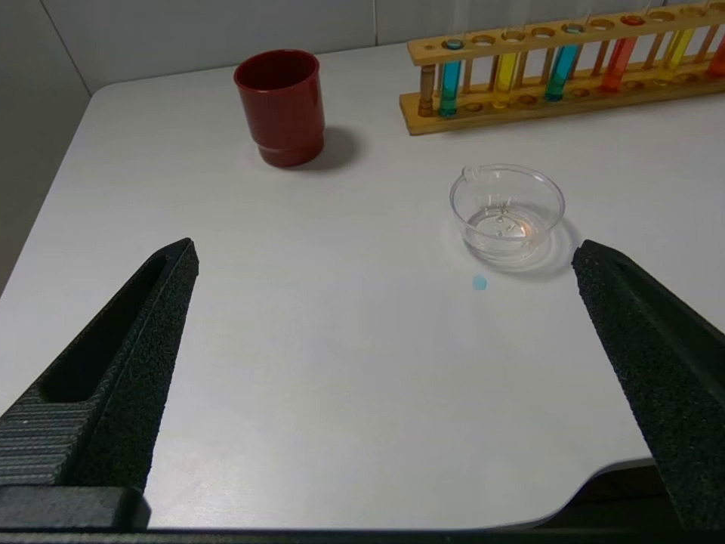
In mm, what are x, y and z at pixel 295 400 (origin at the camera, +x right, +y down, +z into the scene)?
(-46, 88, 336)

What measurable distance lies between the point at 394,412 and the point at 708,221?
12.49 inches

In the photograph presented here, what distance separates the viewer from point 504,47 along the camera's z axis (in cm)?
46.1

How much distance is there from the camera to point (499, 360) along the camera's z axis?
0.35 meters

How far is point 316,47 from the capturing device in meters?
0.66

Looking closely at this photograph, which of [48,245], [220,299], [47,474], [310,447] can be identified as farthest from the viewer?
[48,245]

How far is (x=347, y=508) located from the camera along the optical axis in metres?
0.29

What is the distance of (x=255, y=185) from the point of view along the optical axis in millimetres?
482

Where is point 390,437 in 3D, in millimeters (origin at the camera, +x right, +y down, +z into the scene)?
(18, 107, 316)

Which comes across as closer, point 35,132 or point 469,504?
point 469,504

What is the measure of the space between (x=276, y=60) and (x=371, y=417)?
359 millimetres

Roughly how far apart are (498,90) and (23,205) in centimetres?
76.9

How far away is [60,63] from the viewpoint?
627mm

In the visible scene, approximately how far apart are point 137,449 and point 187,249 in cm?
4.7

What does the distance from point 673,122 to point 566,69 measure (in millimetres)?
124

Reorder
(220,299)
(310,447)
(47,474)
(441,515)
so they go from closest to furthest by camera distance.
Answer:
(47,474) < (441,515) < (310,447) < (220,299)

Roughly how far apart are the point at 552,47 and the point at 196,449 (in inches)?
18.33

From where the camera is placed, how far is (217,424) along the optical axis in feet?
1.07

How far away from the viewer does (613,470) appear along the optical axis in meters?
0.30

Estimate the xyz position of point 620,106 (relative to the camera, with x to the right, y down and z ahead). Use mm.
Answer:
(278, -178, 530)

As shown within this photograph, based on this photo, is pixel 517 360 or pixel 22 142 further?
pixel 22 142

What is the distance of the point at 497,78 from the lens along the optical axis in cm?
52.0

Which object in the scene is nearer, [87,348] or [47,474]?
[47,474]
